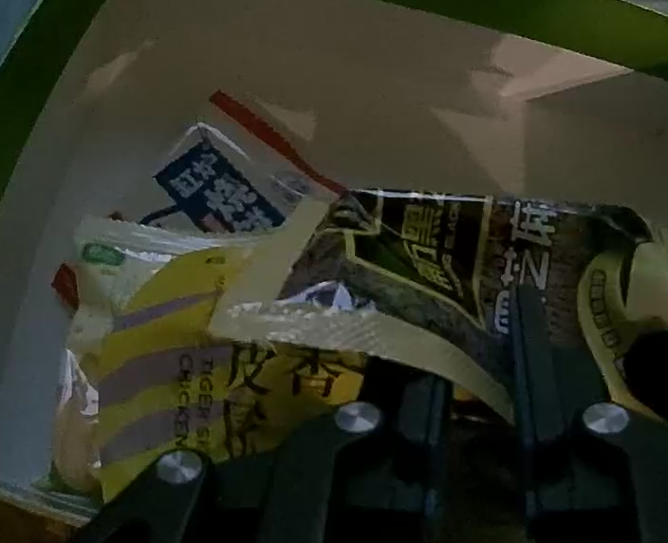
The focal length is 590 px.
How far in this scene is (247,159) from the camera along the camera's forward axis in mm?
199

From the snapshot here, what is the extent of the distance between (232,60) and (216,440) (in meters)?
0.15

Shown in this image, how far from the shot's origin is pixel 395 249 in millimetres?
120

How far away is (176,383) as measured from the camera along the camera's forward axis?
0.415 ft

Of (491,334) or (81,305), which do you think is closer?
(491,334)

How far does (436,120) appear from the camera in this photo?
233 millimetres

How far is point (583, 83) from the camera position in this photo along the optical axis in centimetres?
23.1

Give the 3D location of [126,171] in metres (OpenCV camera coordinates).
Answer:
(-0.074, -0.031, 0.194)

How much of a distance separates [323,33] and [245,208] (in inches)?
3.29

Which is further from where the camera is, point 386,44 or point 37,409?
point 386,44

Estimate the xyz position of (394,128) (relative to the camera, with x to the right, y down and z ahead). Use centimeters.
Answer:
(2.4, -5.7, 22.7)

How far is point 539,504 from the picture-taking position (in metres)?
0.07

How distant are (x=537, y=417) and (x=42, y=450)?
5.78 inches

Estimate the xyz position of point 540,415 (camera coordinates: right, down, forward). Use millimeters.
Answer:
(30, 23, 82)

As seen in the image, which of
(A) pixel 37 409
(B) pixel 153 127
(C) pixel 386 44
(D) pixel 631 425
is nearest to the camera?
(D) pixel 631 425

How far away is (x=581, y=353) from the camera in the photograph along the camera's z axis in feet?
0.31

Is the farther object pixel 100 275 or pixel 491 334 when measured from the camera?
pixel 100 275

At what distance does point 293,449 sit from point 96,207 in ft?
0.45

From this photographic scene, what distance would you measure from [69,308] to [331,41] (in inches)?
5.68

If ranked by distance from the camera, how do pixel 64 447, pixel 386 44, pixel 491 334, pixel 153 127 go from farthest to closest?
1. pixel 386 44
2. pixel 153 127
3. pixel 64 447
4. pixel 491 334

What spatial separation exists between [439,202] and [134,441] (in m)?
0.09

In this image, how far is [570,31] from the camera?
0.685 ft

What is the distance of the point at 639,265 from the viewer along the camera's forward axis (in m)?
0.12
